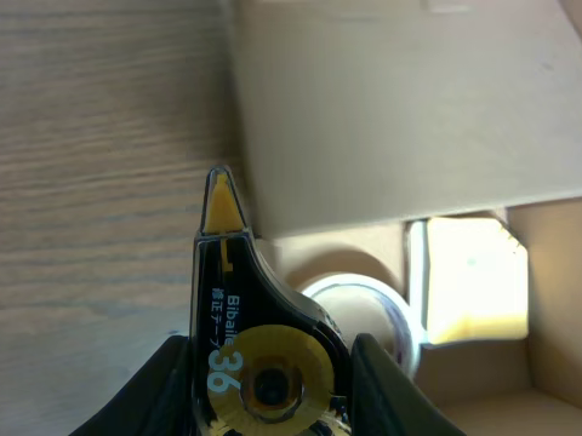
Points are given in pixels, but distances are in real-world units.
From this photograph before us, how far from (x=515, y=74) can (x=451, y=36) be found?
0.038 metres

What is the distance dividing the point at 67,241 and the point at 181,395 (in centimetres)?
20.5

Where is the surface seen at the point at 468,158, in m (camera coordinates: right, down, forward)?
(0.084, -0.028, 0.191)

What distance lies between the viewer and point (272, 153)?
0.176 m

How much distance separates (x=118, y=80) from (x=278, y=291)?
0.227m

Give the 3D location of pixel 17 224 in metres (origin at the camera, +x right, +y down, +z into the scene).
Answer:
(-0.173, 0.004, 0.237)

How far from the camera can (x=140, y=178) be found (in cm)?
25.2

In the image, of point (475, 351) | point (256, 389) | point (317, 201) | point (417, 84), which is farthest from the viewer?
point (475, 351)

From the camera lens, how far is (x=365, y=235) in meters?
0.275

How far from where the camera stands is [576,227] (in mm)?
240

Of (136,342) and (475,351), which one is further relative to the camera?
(475,351)

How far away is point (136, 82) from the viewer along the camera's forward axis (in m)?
0.255

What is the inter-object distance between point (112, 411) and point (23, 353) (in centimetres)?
23.2

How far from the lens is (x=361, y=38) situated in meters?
0.201

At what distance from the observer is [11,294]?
0.235m

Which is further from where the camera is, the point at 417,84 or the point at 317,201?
the point at 417,84

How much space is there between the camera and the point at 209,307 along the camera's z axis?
0.084m

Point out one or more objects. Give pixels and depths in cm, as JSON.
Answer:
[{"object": "box wall", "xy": [409, 110], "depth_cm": 19.3}, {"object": "tape roll", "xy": [360, 304], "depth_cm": 26.1}]
